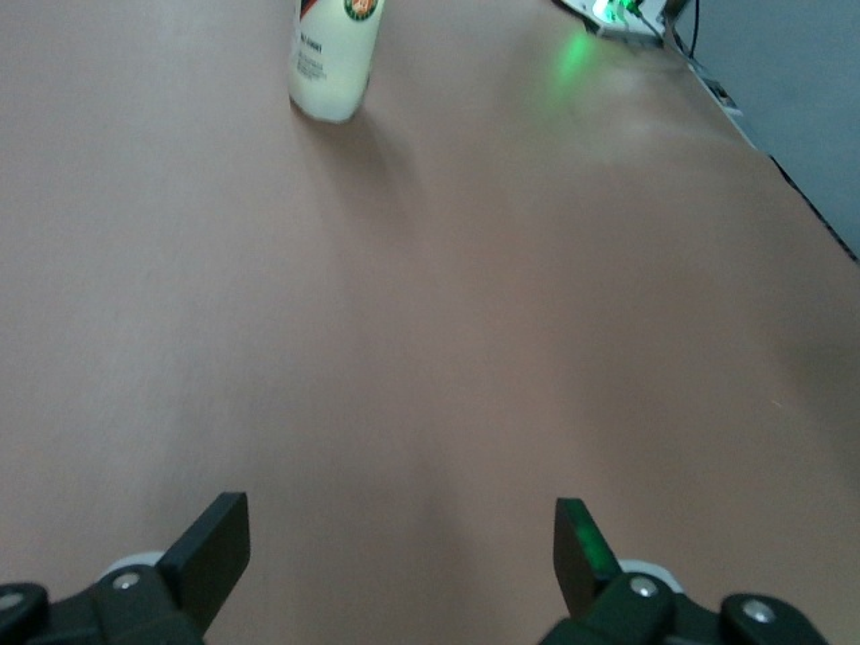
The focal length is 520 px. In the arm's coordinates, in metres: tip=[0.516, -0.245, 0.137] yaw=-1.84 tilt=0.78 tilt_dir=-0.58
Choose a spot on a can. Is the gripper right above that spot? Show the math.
Can: at (329, 61)
Going straight down, the gripper lands at: (339, 602)
Gap right in the picture ≈ -0.058 m
Gap up in the picture ≈ 0.399 m
Picture right, in the arm's axes = (cos(yaw), sin(yaw)) = (cos(-1.84), sin(-1.84)) = (-0.266, -0.964)
Picture up, in the arm's axes = (-sin(yaw), cos(yaw)) = (0.964, -0.266)
Move = gap right × picture right + gap up × picture up = -0.058 × (-0.266, -0.964) + 0.399 × (0.964, -0.266) = (0.400, -0.050) m
Target = tip + move = (0.516, -0.245) + (0.400, -0.050) = (0.916, -0.295) m
Distance to move = √(0.400² + (-0.050)²) = 0.403 m
Lined up (within 0.02 m)? 0.403 ≥ 0.02, so no
